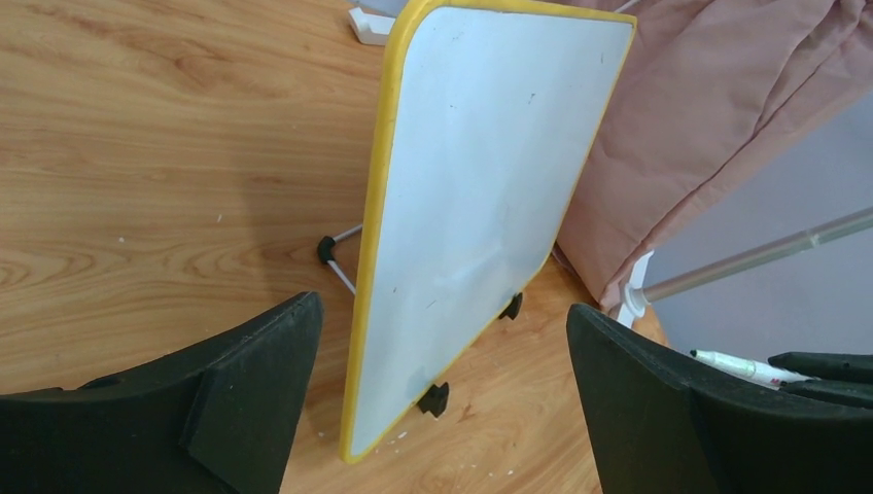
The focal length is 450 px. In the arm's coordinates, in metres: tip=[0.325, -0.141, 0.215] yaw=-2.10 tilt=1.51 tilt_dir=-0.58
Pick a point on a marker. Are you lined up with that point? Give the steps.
Marker: pixel (768, 375)
Spot straight below the gripper: (244, 423)
Gap right in the image ≈ 0.180 m
Gap up in the image ≈ 0.008 m
Image right, in the arm's axes = (cos(yaw), sin(yaw)) = (cos(-2.10), sin(-2.10)) = (-0.505, -0.863)
Image up, in the arm's axes = (-sin(yaw), cos(yaw)) = (0.863, -0.505)
Move = gap right * image right + gap up * image up = 0.180 * (-0.505, -0.863) + 0.008 * (0.863, -0.505) = (-0.084, -0.159) m
Goal = tip + move = (0.325, -0.141) + (-0.084, -0.159) = (0.241, -0.300) m
Distance to move = sqrt((-0.084)^2 + (-0.159)^2) = 0.180 m
Lined up (within 0.02 m)? 0.180 >= 0.02, so no
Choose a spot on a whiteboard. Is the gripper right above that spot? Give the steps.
Whiteboard: pixel (501, 67)
Spot straight below the gripper: (244, 423)
Gap right in the image ≈ 0.015 m
Gap up in the image ≈ 0.125 m
Image right, in the arm's axes = (cos(yaw), sin(yaw)) = (cos(-2.10), sin(-2.10)) = (-0.505, -0.863)
Image up, in the arm's axes = (-sin(yaw), cos(yaw)) = (0.863, -0.505)
Move = gap right * image right + gap up * image up = 0.015 * (-0.505, -0.863) + 0.125 * (0.863, -0.505) = (0.100, -0.076) m
Goal = tip + move = (0.325, -0.141) + (0.100, -0.076) = (0.425, -0.217) m
Distance to move = sqrt(0.100^2 + (-0.076)^2) = 0.126 m
Lined up (within 0.02 m)? 0.126 >= 0.02, so no
